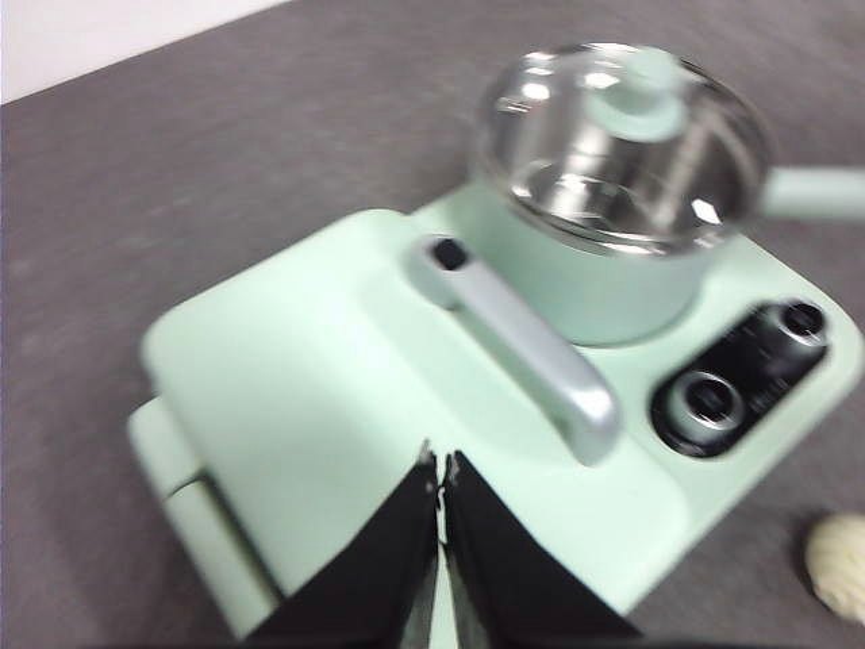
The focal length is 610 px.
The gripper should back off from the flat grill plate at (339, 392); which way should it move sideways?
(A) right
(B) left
A
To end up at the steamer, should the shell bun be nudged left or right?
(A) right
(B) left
B
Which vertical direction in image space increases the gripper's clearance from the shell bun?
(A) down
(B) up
B
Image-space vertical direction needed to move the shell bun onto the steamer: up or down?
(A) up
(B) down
A
